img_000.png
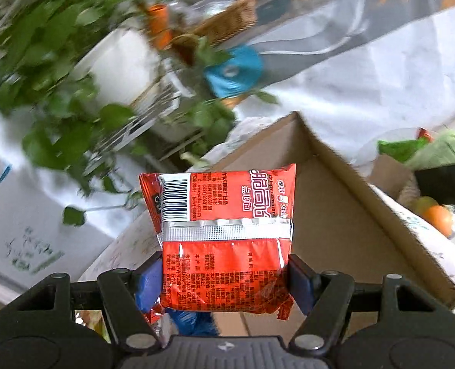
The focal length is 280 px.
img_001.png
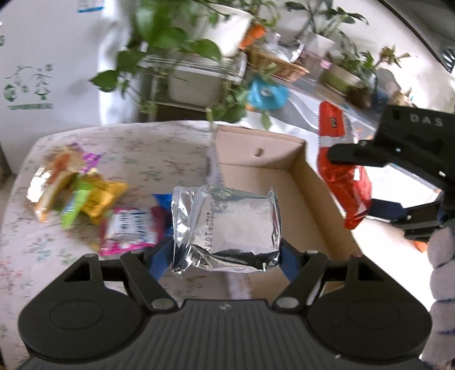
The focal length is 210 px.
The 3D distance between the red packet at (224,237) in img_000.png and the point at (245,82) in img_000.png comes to 429mm.
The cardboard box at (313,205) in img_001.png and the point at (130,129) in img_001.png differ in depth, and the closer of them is the cardboard box at (313,205) in img_001.png.
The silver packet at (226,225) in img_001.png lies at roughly 125mm from the camera.
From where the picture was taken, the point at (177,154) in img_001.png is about 410mm away.
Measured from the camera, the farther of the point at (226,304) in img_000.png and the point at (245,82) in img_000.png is the point at (245,82) in img_000.png.
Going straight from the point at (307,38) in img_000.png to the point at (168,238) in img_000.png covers 450mm.
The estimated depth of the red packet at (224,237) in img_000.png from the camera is 123mm.
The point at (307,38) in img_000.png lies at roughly 436mm from the camera.
